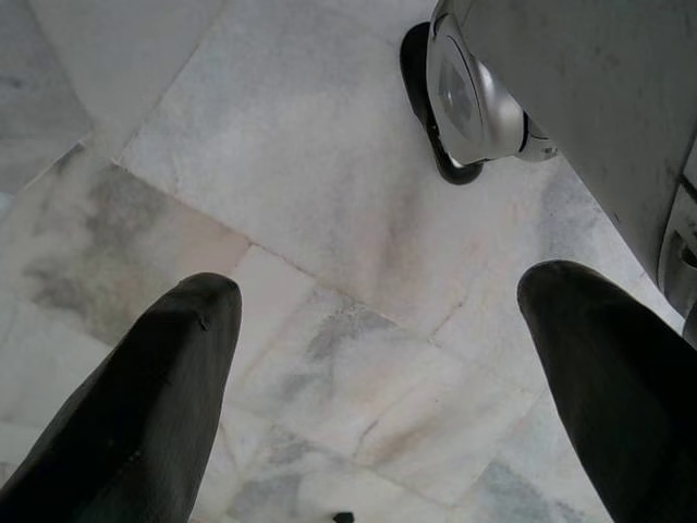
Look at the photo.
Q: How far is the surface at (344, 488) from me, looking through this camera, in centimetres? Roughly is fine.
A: 77
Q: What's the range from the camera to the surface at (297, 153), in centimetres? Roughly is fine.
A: 59
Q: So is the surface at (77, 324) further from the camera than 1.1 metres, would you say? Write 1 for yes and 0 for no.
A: 0
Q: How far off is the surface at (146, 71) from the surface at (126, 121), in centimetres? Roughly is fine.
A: 7
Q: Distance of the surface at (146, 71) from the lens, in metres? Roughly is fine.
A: 0.57
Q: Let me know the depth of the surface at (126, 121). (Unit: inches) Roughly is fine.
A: 23
